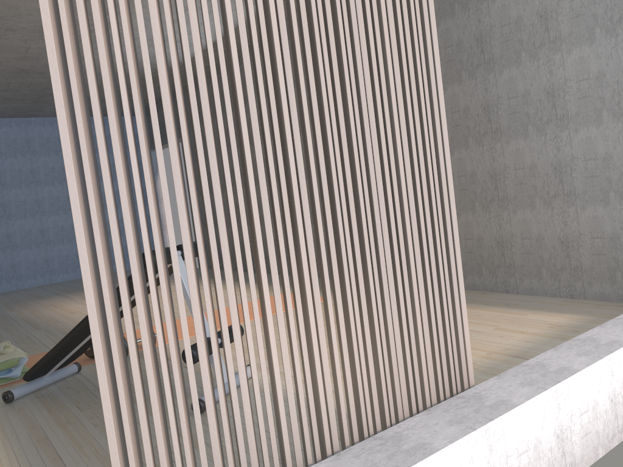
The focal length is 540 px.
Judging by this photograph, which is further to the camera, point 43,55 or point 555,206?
point 43,55

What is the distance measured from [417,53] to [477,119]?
8.71 feet

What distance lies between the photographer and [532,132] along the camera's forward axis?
3.70 metres

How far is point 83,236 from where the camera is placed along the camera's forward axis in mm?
1028

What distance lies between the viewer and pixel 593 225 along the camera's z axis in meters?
3.46

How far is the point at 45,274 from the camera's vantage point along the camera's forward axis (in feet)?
29.5

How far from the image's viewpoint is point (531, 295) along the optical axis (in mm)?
3885

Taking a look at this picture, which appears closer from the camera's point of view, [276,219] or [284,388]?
[276,219]

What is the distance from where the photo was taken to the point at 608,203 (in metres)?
3.36

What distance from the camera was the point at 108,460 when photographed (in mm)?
2074

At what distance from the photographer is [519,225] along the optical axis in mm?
3882

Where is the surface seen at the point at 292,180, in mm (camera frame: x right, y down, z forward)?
(-47, -128, 1313)

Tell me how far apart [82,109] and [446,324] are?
1157mm

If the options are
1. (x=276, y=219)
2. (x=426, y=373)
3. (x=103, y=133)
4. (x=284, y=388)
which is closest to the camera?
(x=103, y=133)

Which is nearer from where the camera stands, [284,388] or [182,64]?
[284,388]

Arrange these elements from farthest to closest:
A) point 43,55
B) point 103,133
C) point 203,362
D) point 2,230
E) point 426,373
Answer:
1. point 2,230
2. point 43,55
3. point 426,373
4. point 203,362
5. point 103,133

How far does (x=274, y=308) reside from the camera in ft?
15.0

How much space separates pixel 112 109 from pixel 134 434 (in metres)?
0.66

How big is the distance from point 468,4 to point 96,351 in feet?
12.5

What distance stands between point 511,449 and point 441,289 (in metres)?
0.47

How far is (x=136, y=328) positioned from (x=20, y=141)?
5877 millimetres

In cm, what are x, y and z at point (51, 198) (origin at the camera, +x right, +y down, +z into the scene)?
(-437, -59, 906)

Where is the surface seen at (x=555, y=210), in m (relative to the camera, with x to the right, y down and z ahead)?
(1.65, -0.16, 3.65)
